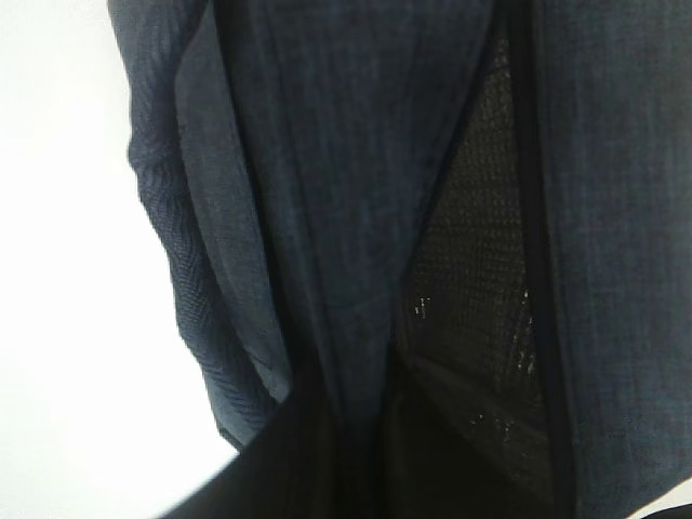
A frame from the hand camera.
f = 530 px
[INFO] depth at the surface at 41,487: 300 mm
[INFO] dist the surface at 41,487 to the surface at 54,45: 237 mm
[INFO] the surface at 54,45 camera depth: 258 mm
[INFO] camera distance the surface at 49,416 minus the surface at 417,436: 212 mm
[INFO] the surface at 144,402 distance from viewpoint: 286 mm
